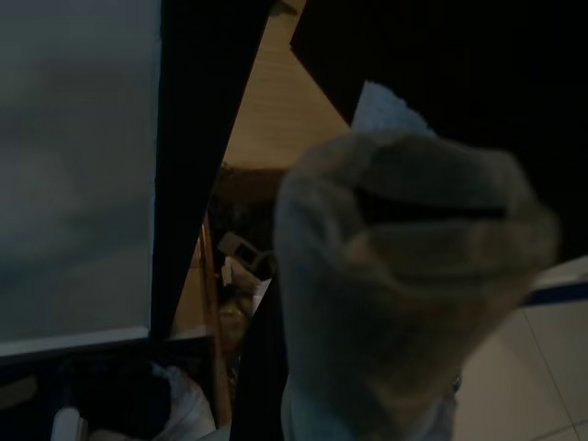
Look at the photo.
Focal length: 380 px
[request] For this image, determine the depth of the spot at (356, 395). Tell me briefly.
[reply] 3.5 inches.
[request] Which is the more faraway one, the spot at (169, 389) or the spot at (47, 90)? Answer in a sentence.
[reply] My answer is the spot at (169, 389).
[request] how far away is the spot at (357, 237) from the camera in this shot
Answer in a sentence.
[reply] The camera is 3.1 inches from the spot at (357, 237).
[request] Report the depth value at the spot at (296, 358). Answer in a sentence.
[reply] It's roughly 3.9 inches from the lens.
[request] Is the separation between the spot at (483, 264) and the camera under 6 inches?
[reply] yep
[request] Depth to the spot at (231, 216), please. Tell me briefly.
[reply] Maybe 29.5 inches.
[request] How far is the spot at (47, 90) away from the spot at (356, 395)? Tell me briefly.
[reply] ~5.4 inches
